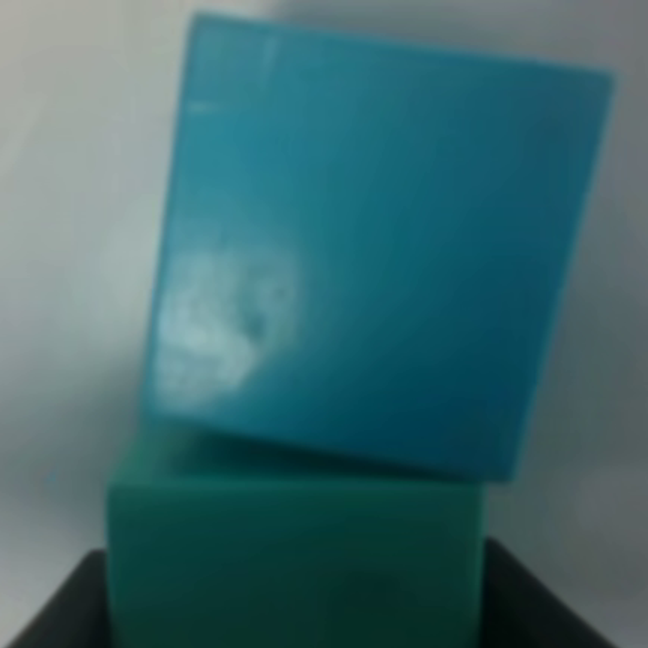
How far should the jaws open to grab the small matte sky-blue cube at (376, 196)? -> 4.1 cm
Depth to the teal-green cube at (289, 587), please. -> 10.5 cm
